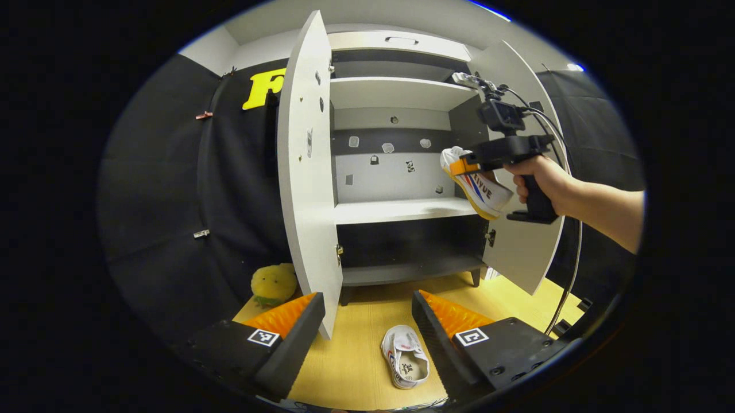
**Question:** Range to the point at (397, 156)? [inches] Leave out the unit.
**Answer:** 27.1

**Question:** Tell me the distance from the camera to the point at (241, 267). [inches] Leave out the unit.
**Answer:** 29.9

**Question:** Work out how far the point at (259, 112) is from the camera's viewpoint. [inches] Leave out the unit.
**Answer:** 26.5

**Question:** Of the two, the point at (262, 137) and the point at (448, 101), which one is farther back?
**Answer:** point at (262, 137)

**Question:** what depth is the point at (340, 120) at
[inches] Leave out the unit.
**Answer:** 26.0

**Question:** How far is the point at (340, 120) to the point at (424, 247)? [inches] Leave out the unit.
**Answer:** 25.8

